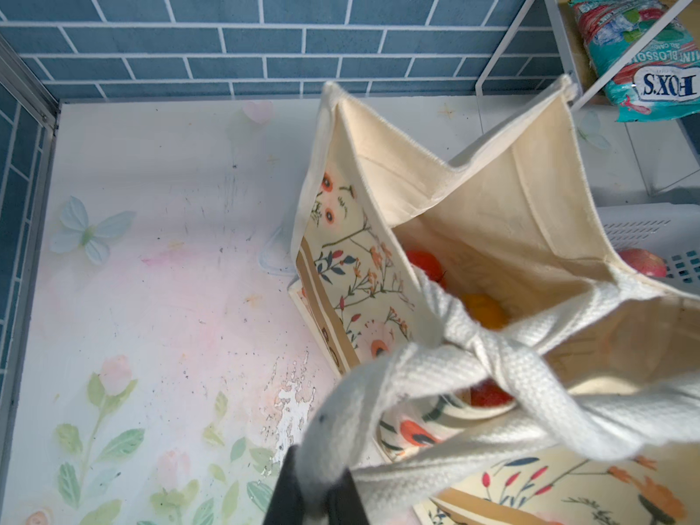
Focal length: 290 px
depth at pixel column 90, row 31 (cm) ... 39.9
viewer distance to pixel column 642, row 88 (cm) ... 36.8
deeper object, pixel column 350, row 206 vs pixel column 178, row 106 ... pixel column 178, row 106
sensor-to-pixel column 48, row 112 distance (cm) ... 44.6
sensor-to-pixel column 166, row 39 distance (cm) ... 43.1
pixel column 178, row 106 ↔ pixel column 185, row 30 distance (cm) ... 10.0
pixel column 185, row 30 distance to camera (cm) ... 42.7
